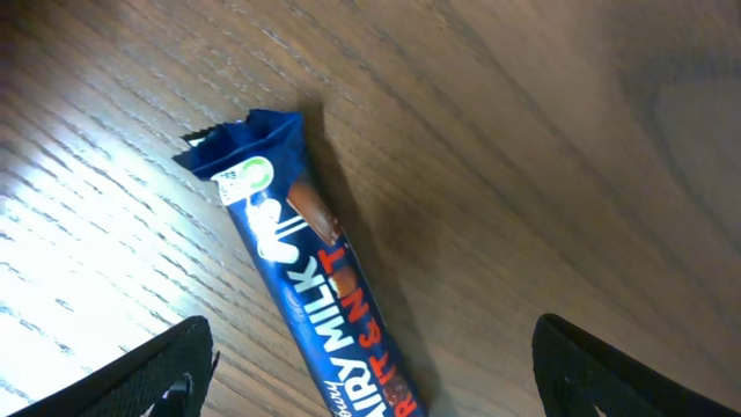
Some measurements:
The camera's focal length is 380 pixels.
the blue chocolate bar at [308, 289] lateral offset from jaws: Left 2 centimeters
